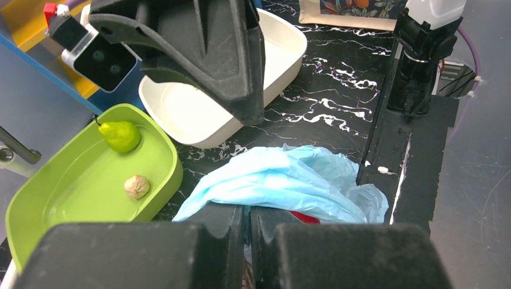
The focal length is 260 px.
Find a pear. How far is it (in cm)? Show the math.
Pixel: (119, 132)
Edges: (116, 151), (118, 121)
Size in the image = √((118 - 116)² + (151 - 121)²) = 30 px
Actual size ≈ 6.9 cm
Distance from the camera = focal length × actual size / size in the image = 260 × 6.9 / 30 = 59.8 cm
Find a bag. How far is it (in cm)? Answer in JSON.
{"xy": [371, 14], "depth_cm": 58.6}
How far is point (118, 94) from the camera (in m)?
0.63
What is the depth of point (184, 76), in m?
0.19
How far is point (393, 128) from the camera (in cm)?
48.9
